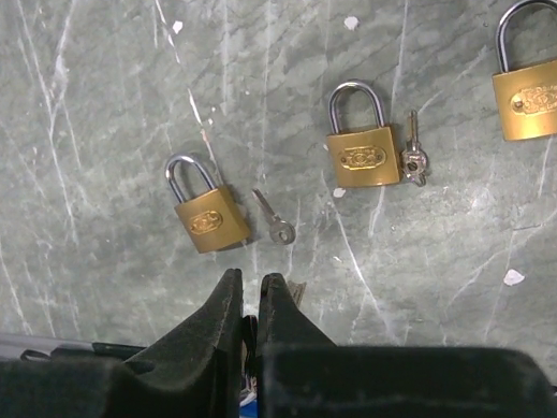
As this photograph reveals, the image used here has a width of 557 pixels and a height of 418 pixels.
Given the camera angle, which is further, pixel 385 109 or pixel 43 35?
pixel 43 35

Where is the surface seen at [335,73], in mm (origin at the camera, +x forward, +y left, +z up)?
(254, -31, 73)

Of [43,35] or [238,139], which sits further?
[43,35]

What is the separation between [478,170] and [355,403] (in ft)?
0.756

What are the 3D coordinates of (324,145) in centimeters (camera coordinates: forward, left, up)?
(27.4, -2.7, 3.7)

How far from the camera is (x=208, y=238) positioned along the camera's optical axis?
0.329 metres

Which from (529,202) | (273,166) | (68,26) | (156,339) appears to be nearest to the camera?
(529,202)

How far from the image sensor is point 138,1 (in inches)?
11.64

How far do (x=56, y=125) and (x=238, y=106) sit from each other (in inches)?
7.23

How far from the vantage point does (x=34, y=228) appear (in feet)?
1.533

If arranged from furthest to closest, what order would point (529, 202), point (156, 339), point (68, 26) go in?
point (156, 339) → point (68, 26) → point (529, 202)

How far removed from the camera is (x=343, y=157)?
0.258 metres

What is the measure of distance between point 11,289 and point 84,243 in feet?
0.624

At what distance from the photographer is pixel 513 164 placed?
0.229m

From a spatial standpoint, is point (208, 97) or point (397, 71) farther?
point (208, 97)

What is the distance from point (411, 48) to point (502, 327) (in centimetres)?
16.3

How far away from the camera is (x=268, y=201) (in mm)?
310

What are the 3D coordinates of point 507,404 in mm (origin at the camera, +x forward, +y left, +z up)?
(31, -16, -13)

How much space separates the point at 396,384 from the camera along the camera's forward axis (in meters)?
0.032

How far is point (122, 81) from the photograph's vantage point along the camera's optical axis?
33.0 centimetres

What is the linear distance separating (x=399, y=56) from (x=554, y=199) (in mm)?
103

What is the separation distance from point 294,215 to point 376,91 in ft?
0.318

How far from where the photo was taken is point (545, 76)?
198mm
